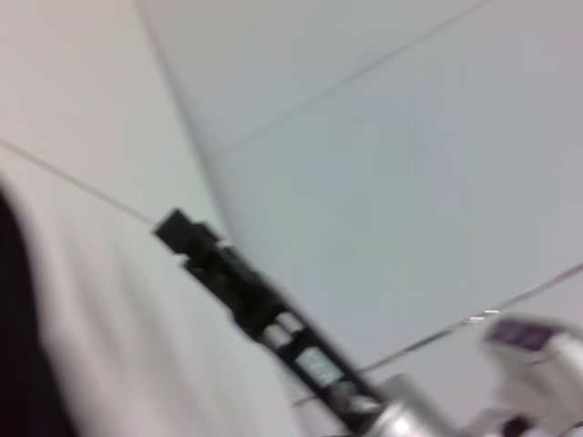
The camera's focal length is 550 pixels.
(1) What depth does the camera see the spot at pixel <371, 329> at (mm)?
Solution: about 667 mm
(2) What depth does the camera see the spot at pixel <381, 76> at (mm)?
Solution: about 732 mm
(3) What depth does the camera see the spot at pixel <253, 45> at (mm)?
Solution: about 802 mm
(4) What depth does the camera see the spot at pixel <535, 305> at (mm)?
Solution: about 619 mm
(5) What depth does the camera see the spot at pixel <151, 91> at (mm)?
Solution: about 721 mm
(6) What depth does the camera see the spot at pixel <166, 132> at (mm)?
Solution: about 698 mm
